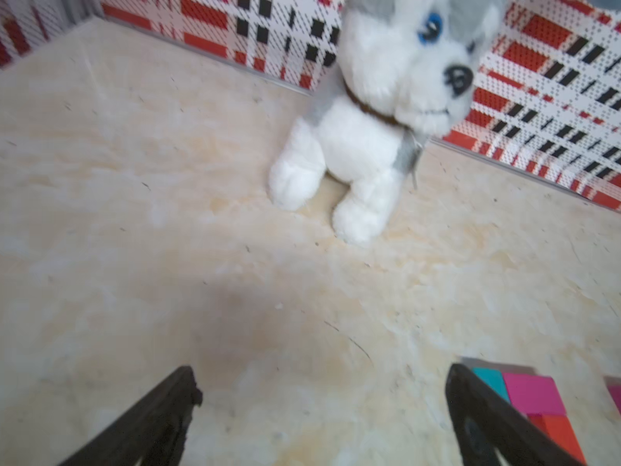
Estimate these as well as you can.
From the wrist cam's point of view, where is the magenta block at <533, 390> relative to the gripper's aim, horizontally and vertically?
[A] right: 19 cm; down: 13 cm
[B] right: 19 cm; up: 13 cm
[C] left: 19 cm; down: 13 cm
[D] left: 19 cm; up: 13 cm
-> A
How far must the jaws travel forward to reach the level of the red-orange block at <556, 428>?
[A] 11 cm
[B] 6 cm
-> B
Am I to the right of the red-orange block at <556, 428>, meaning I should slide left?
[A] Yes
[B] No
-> B
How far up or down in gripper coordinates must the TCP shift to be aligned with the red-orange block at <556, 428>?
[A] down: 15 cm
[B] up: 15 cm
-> A
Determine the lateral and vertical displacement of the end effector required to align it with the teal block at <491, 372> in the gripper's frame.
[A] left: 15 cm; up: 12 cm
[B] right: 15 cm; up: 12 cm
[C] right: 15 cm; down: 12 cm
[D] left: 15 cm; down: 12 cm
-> C
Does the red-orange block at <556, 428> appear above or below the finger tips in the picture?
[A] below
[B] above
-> A
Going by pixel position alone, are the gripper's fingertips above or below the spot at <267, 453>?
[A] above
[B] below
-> A
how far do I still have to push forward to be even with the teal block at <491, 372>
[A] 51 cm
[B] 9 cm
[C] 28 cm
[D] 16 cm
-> B
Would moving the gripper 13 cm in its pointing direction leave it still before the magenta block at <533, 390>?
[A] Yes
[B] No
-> B
